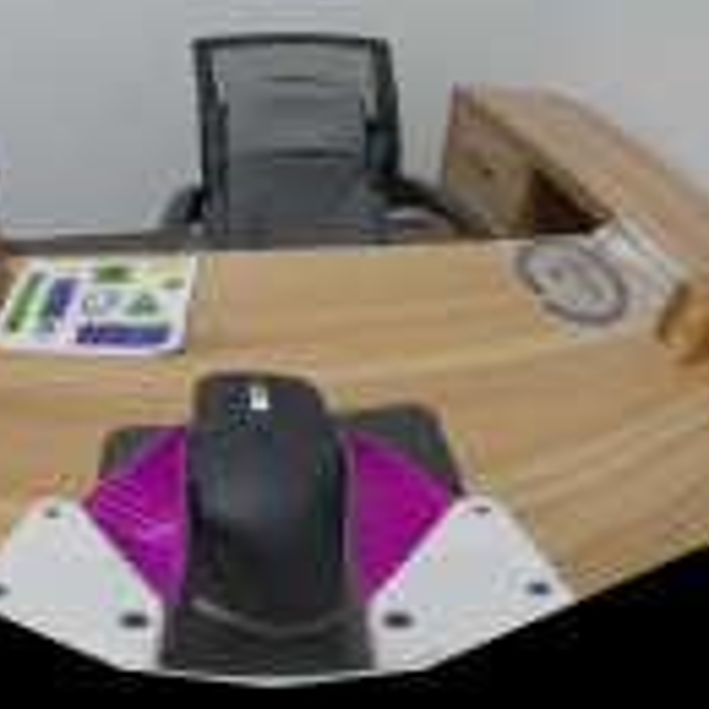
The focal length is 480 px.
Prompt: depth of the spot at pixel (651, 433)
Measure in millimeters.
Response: roughly 390 millimeters

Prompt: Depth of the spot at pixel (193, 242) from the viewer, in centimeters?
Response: roughly 175.4 centimeters

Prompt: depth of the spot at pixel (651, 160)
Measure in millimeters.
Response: roughly 965 millimeters

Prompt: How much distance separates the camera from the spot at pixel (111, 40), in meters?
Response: roughly 1.112 meters

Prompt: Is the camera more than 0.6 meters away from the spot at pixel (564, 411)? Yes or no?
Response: no

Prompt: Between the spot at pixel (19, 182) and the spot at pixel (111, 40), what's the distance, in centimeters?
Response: roughly 65.4 centimeters

